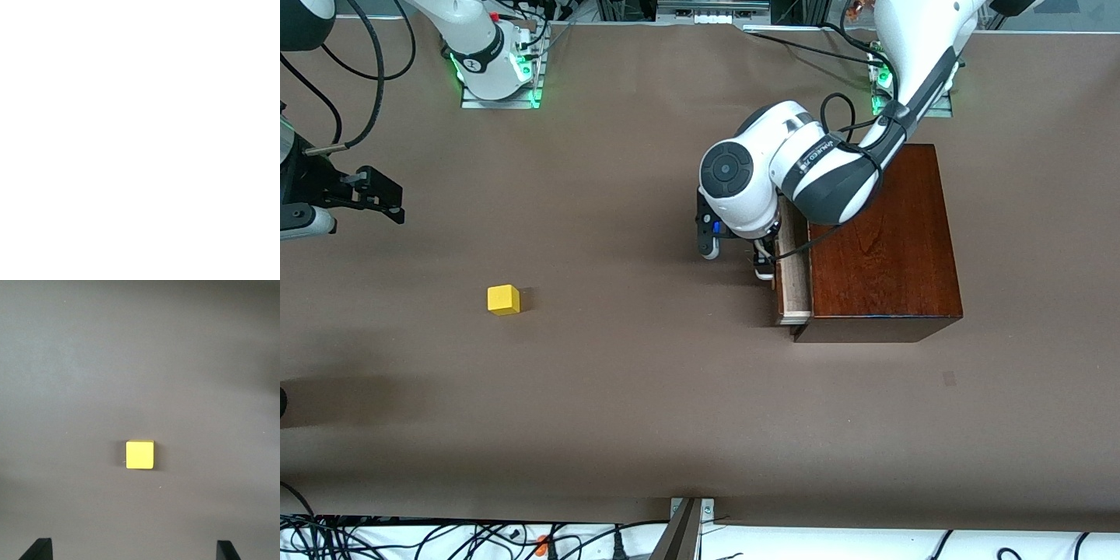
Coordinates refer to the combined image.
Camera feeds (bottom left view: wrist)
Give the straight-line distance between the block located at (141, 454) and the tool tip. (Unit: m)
0.377m.
